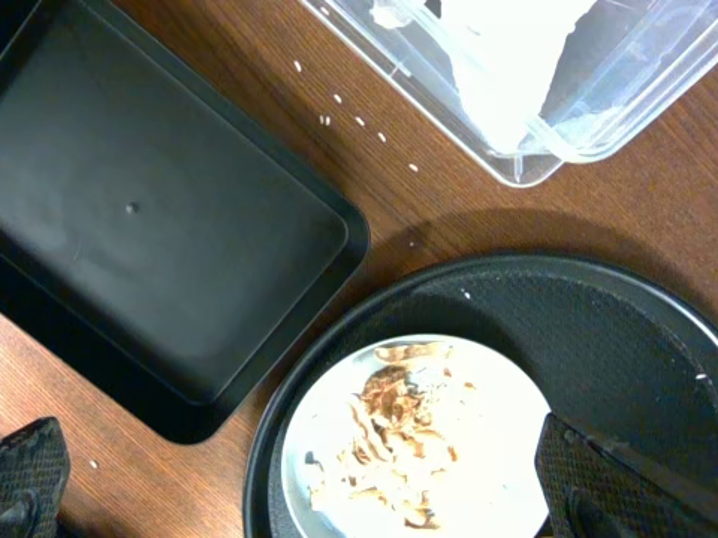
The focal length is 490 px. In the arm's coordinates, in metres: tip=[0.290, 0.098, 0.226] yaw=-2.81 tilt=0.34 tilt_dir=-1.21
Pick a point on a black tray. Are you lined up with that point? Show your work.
Black tray: pixel (60, 163)
Going straight down, the gripper lands at: (307, 280)
Error right in the picture ≈ -0.165 m
Error up in the picture ≈ 0.077 m
Picture right, in the arm's axes = (cos(yaw), sin(yaw)) = (cos(-2.81), sin(-2.81)) = (-0.946, -0.326)
Picture up, in the arm's axes = (-sin(yaw), cos(yaw)) = (0.326, -0.946)
Move = error right × picture right + error up × picture up = -0.165 × (-0.946, -0.326) + 0.077 × (0.326, -0.946) = (0.181, -0.019) m
Target = tip + move = (0.290, 0.098) + (0.181, -0.019) = (0.471, 0.079) m
Distance to move = √(0.181² + (-0.019)²) = 0.182 m
Lined up (within 0.02 m)? 0.182 ≥ 0.02, so no
